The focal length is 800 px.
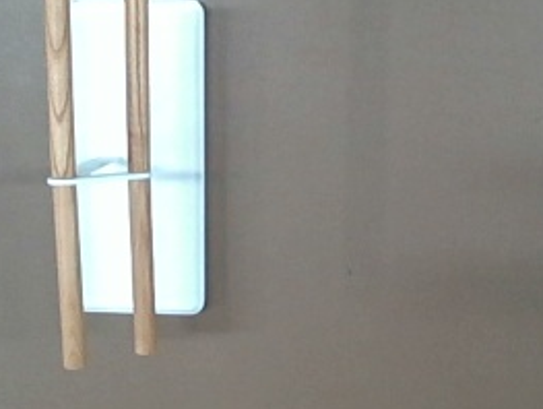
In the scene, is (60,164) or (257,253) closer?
(60,164)

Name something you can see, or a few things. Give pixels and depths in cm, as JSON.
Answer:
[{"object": "rack", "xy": [141, 242], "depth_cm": 52.7}]

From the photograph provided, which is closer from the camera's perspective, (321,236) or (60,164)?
(60,164)

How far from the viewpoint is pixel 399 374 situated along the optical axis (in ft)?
2.065

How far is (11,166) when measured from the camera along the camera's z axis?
63.1cm

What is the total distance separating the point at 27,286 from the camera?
644mm

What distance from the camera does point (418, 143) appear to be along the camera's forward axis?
1.972ft

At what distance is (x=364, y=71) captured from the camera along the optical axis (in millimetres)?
596

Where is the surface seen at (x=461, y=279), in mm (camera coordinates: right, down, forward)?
(148, 58, 614)

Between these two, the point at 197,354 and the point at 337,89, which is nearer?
the point at 337,89

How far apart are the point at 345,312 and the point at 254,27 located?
0.753ft

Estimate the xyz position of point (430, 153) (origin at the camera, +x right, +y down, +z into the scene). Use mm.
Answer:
(121, -38, 601)

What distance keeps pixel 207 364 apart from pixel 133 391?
65 millimetres

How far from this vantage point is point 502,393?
24.57 inches

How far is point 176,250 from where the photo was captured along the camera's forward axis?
0.623 m

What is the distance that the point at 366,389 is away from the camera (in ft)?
2.078

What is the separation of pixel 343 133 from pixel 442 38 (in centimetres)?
10.2

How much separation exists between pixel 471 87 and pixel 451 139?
0.041m
